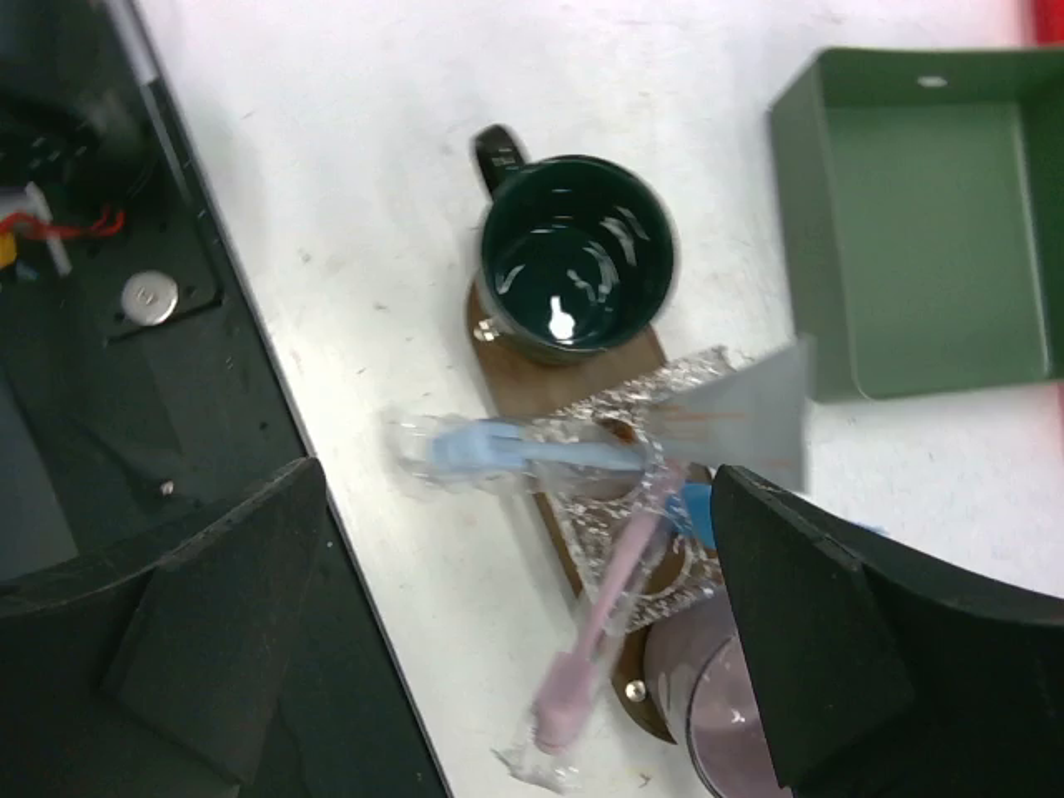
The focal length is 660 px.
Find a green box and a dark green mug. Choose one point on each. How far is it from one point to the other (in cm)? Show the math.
Green box: at (921, 158), depth ≈ 43.1 cm
Dark green mug: at (577, 258), depth ≈ 36.6 cm
Difference in the image plane ≈ 24.8 cm
Depth difference = 43.1 − 36.6 = 6.5 cm
Straight-line distance = √(difference in the image plane² + depth difference²) = √(24.8² + 6.5²) = 25.6 cm
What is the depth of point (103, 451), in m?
0.361
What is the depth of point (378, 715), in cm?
37.1
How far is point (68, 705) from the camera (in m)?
0.067
